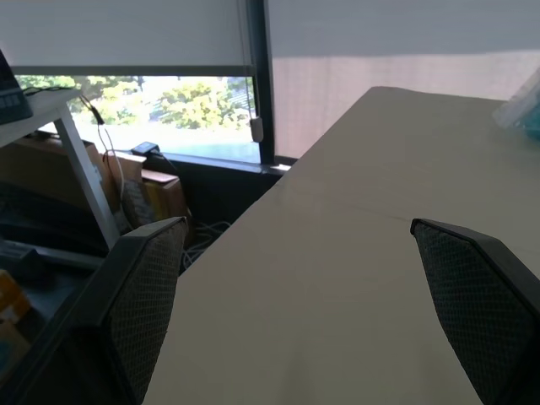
Work out how much farther the spot at 164,191 lies from the camera than the spot at 388,216 does. Give it in millimeters. Roughly is fine. Number only. 616
Work out how much farther the spot at 147,167 lies from the camera than the spot at 520,109 does. Give it in millimeters. Roughly is fine. Number only. 548
Work out how much farther the spot at 237,14 lies from the camera than the spot at 334,224 does. Give it in millimeters. Roughly is fine. Number only. 578
What's the depth of the spot at 69,137 in this frame? Give it in millimeters. Roughly is fine. Number only. 893
